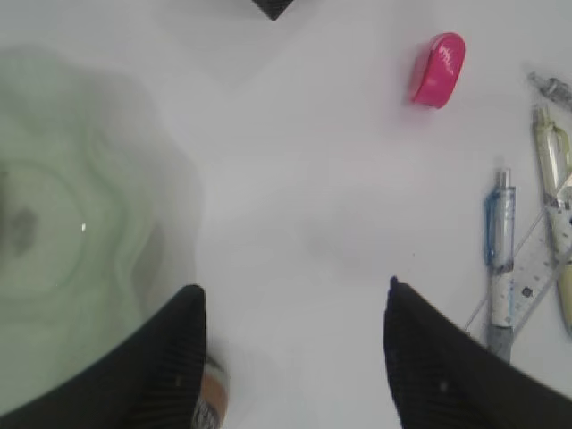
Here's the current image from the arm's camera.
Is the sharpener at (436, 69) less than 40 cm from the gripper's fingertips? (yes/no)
Yes

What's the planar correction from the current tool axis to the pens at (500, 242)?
Right 12.6 cm, then down 4.7 cm

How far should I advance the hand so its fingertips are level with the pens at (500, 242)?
13.9 cm

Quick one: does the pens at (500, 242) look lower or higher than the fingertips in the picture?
Higher

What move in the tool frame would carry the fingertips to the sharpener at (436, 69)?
Right 7.8 cm, then up 5.3 cm, then forward 14.8 cm

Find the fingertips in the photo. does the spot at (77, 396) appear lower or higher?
Lower

